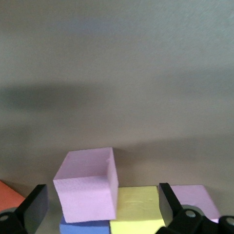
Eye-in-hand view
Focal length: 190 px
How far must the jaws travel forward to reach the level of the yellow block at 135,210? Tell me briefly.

Roughly 0.059 m.

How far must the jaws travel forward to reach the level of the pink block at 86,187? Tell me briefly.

Roughly 0.035 m.

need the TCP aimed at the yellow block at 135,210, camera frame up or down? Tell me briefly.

Looks like down.

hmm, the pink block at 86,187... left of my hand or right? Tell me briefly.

Easy: left.

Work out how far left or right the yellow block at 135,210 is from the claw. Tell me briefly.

0.034 m to the right, roughly.

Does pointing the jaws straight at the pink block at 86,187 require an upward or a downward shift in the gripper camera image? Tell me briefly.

Down, in the camera frame.

